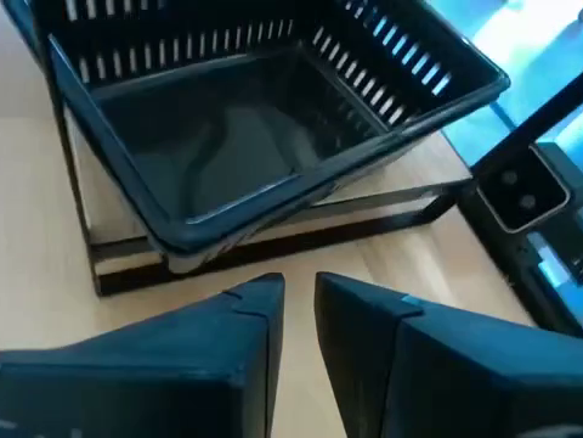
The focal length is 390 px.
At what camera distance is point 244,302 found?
0.256 feet

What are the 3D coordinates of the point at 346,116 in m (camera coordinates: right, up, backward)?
(0.042, 0.080, -0.314)

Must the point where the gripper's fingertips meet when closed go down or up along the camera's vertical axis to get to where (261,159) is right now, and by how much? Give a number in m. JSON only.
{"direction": "up", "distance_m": 0.059}

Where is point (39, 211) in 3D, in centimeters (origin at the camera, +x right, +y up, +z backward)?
(-12.8, 0.4, -18.9)

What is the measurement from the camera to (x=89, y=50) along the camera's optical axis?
234mm

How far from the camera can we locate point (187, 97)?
0.271m

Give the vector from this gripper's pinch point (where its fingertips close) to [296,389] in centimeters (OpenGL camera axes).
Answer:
(0.1, -6.0, -7.5)

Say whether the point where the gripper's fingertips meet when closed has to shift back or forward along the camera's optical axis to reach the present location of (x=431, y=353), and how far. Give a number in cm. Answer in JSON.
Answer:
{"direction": "back", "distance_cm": 5.7}

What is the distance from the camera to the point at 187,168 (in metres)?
0.235

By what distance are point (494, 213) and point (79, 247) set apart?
0.867 ft

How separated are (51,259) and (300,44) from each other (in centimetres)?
27.2

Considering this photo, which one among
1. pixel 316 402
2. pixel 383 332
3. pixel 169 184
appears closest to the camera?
pixel 383 332

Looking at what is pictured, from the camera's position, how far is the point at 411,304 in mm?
70

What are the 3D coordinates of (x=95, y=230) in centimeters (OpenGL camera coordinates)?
(-10.0, -0.6, -19.2)

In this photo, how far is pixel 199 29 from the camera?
0.907ft

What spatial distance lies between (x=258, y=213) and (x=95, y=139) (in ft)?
0.208

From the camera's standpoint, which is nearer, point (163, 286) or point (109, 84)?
point (163, 286)

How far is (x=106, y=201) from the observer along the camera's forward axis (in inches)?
8.07

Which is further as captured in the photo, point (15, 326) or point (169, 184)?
point (169, 184)

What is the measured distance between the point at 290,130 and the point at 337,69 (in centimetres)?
8.8

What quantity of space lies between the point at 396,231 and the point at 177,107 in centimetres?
16.8

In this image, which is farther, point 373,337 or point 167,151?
point 167,151

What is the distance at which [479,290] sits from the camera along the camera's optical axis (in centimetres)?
26.2

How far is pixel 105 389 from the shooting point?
0.033 metres

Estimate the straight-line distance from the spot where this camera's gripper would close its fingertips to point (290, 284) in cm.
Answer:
10.8

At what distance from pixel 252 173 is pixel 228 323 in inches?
7.57

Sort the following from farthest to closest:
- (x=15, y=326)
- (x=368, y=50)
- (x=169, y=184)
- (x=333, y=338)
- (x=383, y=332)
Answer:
(x=368, y=50) → (x=169, y=184) → (x=15, y=326) → (x=333, y=338) → (x=383, y=332)
